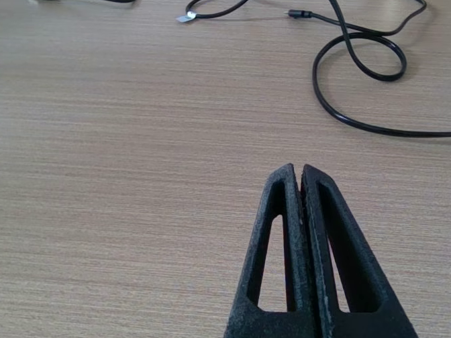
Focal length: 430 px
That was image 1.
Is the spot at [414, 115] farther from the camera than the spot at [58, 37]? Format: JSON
{"estimate": false}
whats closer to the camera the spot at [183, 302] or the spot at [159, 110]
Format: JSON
{"estimate": "spot at [183, 302]"}
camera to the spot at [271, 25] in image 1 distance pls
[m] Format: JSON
{"estimate_m": 0.387}
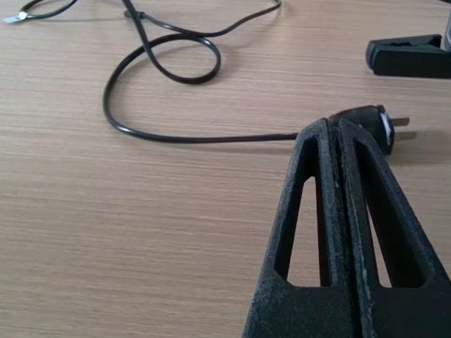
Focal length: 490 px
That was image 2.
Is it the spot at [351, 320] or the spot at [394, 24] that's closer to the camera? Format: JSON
{"estimate": "spot at [351, 320]"}
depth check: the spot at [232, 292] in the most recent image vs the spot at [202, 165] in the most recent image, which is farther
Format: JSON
{"estimate": "spot at [202, 165] in the most recent image"}
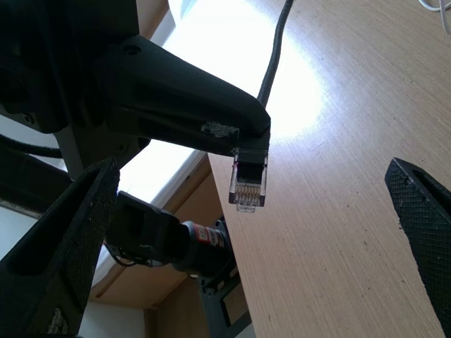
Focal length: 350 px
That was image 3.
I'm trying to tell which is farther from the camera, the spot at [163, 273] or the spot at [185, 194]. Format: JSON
{"estimate": "spot at [163, 273]"}
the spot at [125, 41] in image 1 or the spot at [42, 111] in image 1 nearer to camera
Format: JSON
{"estimate": "spot at [42, 111] in image 1"}
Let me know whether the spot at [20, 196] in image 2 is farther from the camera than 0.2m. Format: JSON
{"estimate": true}
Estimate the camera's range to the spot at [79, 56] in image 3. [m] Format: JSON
{"estimate_m": 0.149}
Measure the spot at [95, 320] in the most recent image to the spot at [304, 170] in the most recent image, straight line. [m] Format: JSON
{"estimate_m": 1.615}
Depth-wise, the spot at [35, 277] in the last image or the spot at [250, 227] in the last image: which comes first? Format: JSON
{"estimate": "spot at [35, 277] in the last image"}
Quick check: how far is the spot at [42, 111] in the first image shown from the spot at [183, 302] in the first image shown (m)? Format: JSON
{"estimate_m": 0.184}
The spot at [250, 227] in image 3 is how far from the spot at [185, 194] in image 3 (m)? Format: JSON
{"estimate_m": 0.908}
